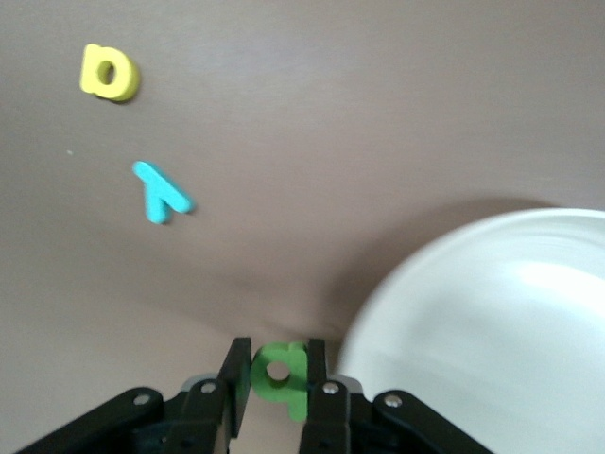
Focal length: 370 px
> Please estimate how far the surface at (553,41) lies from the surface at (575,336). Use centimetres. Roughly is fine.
Roughly 15 cm
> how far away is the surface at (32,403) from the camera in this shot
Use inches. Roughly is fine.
Roughly 9 in
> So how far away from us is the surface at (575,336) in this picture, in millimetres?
Roughly 187 mm
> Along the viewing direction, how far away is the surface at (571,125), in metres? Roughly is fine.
Roughly 0.18 m
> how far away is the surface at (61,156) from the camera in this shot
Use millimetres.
Roughly 200 mm
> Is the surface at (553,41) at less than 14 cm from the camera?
No
